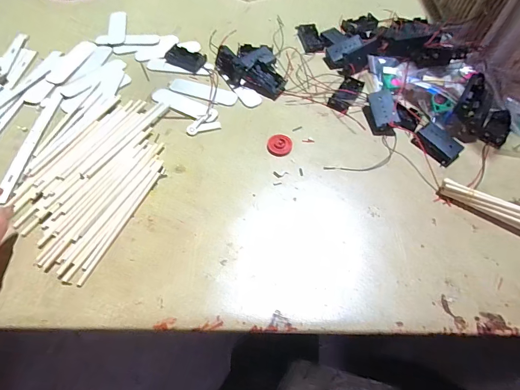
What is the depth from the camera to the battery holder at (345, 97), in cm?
48.0
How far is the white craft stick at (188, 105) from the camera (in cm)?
46.5
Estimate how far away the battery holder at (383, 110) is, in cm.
45.6
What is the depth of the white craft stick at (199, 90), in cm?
48.6
